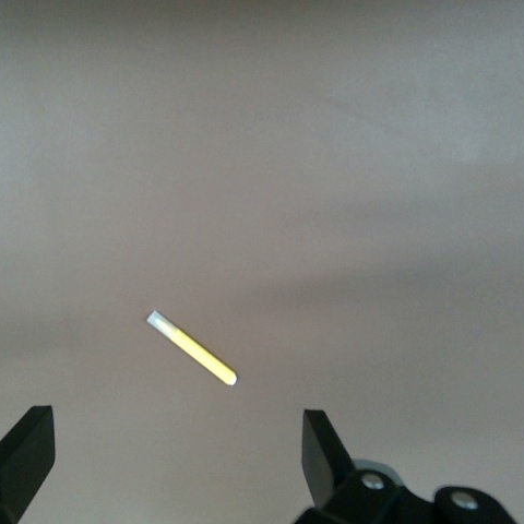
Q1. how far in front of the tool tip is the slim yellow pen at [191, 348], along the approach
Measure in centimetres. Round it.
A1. 33 centimetres.

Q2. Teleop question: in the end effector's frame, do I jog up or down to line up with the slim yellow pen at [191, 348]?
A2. Down.

